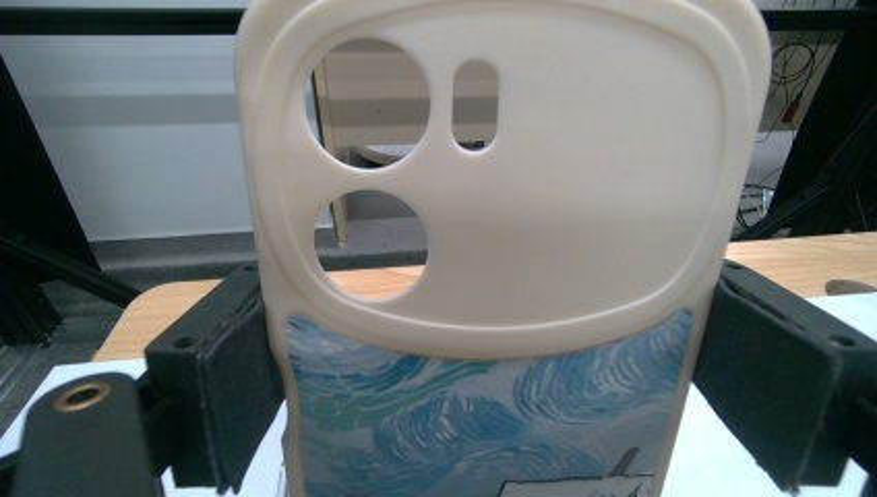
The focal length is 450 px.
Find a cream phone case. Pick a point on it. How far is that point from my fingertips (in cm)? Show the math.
Where the fingertips would meet: pixel (477, 277), depth: about 11.4 cm
Cream phone case: pixel (495, 228), depth: about 7.0 cm
Ahead = object depth - fingertip depth = 7.0 - 11.4 = -4.4 cm
Right of the fingertips: about -0.1 cm
Down from the fingertips: about -1.0 cm
Distance = sqrt(ahead^2 + right^2 + down^2) = sqrt((-4.4)^2 + (-0.1)^2 + (-1.0)^2) = 4.5 cm
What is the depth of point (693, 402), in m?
0.242
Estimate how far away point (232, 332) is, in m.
0.068
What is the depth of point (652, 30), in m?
0.061
